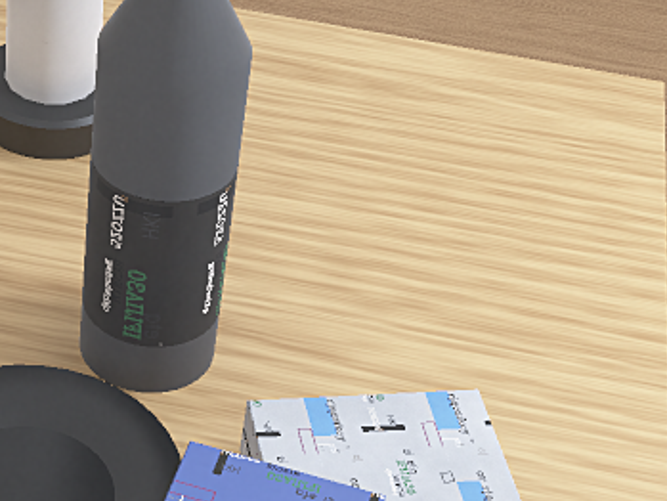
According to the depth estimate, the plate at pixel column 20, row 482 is 1.054 m from the camera.
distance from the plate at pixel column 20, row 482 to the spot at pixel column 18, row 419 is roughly 0.050 m
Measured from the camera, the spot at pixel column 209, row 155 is 1.023 m away.
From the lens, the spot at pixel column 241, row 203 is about 1.291 m away.
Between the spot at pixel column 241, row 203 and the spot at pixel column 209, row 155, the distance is 0.269 m.
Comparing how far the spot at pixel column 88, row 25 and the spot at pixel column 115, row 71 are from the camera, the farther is the spot at pixel column 88, row 25.
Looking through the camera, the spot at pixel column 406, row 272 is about 1.257 m away.
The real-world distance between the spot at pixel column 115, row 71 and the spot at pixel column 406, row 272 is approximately 0.335 m.
